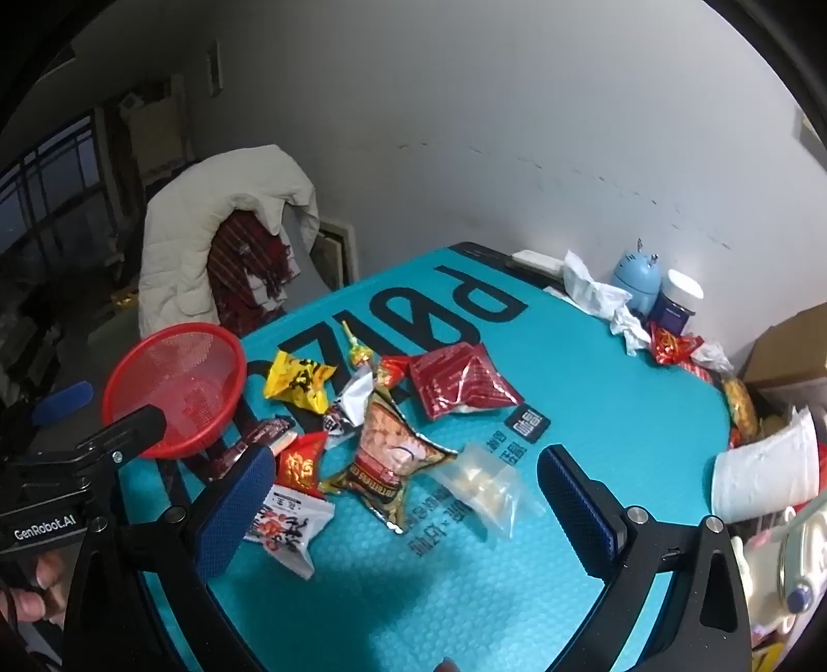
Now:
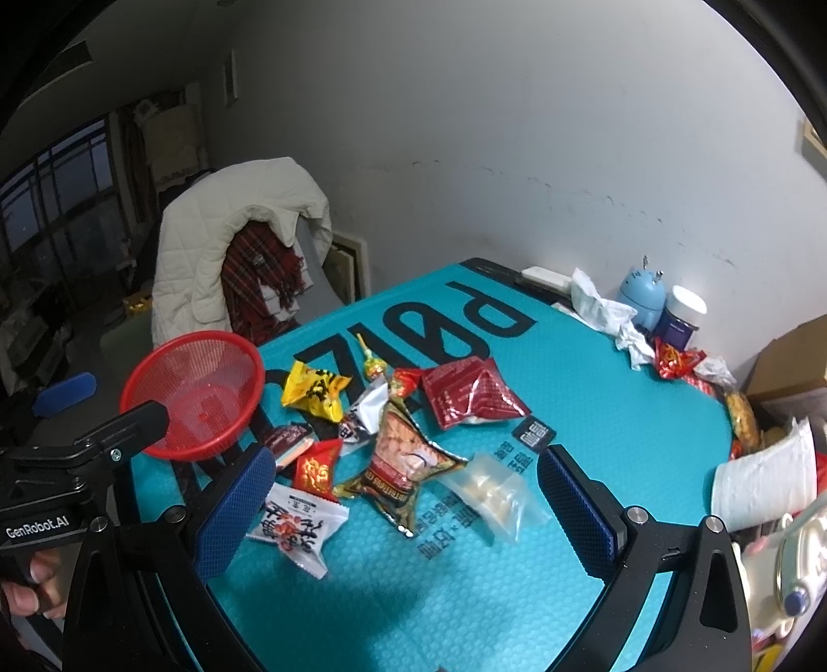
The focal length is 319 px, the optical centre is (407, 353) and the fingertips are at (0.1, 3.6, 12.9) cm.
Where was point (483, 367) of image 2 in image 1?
[472, 353]
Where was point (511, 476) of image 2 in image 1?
[504, 468]
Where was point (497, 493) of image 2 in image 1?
[490, 486]
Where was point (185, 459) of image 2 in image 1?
[169, 456]
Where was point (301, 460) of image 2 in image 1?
[284, 455]
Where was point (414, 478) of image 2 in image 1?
[402, 472]
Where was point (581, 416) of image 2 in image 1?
[575, 403]
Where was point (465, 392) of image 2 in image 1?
[455, 380]
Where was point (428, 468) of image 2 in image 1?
[416, 462]
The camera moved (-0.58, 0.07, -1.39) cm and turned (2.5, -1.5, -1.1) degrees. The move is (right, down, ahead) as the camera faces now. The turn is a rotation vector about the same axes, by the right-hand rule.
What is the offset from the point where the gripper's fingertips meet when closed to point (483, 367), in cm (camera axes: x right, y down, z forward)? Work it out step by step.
In image 1: (472, 353)
Lens distortion: small
With the camera's turn undone = (472, 353) rotated by (-2.5, 1.5, 1.1) degrees = (481, 368)
Shift in x = 481 - 483 = -2 px, too small to triangulate
Depth by eye ≈ 30.0 cm
Right of the camera ≈ 7.3 cm
Down from the camera ≈ 1.3 cm
Offset = (right, down, depth) - fingertips = (7.3, 1.3, 30.0) - (0.1, 3.6, 12.9) = (7.2, -2.3, 17.1) cm
Between the fingers? no
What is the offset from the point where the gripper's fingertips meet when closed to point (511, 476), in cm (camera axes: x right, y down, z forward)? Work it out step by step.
In image 1: (504, 468)
Lens distortion: too large to triangulate
Depth by eye ≈ 22.7 cm
Right of the camera ≈ 8.2 cm
Down from the camera ≈ 9.6 cm
Offset = (right, down, depth) - fingertips = (8.2, 9.6, 22.7) - (0.1, 3.6, 12.9) = (8.1, 6.0, 9.8) cm
Between the fingers? no
